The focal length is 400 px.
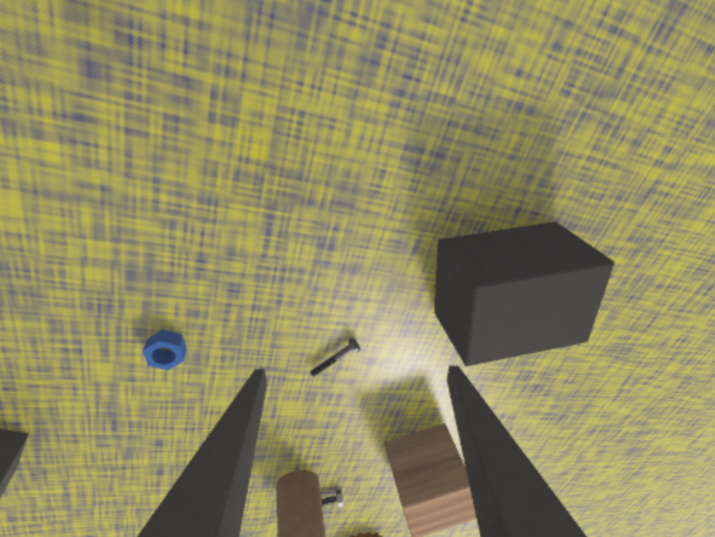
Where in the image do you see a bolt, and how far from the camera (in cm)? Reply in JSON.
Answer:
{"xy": [336, 356], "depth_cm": 21.0}

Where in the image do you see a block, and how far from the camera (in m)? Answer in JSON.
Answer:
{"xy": [430, 480], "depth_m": 0.238}

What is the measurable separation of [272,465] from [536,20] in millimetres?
272

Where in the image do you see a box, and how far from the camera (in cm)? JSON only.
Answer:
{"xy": [517, 291], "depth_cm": 16.1}

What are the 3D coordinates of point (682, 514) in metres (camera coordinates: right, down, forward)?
(0.369, 0.279, 0.449)

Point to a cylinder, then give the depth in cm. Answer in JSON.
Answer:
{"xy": [299, 509], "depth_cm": 24.2}

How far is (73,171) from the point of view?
0.144 meters

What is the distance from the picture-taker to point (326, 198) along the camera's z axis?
0.553 feet

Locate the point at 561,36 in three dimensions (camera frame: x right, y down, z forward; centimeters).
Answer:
(7.9, -8.9, 15.3)

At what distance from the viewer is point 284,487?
0.840ft

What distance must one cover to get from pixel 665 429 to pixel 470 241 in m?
0.296

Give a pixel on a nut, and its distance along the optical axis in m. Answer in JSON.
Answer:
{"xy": [164, 356], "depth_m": 0.190}

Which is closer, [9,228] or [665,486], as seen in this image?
[9,228]

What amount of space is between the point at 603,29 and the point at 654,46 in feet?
0.088

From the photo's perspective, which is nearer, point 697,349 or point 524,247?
point 524,247

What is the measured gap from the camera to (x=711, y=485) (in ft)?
1.376

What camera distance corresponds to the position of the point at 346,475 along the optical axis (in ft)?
0.910

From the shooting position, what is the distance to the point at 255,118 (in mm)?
147

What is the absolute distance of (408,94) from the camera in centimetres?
15.3

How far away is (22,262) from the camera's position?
157mm

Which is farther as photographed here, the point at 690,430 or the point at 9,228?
the point at 690,430

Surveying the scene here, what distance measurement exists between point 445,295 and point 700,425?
12.61 inches
